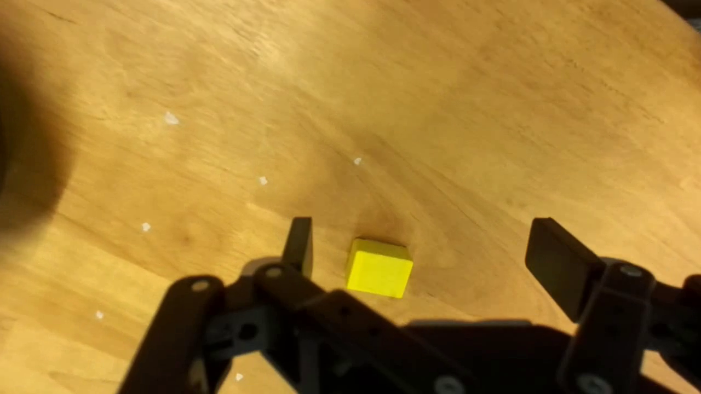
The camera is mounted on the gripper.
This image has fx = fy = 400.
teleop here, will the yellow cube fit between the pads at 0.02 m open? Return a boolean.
false

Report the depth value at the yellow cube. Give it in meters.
0.248 m or so.

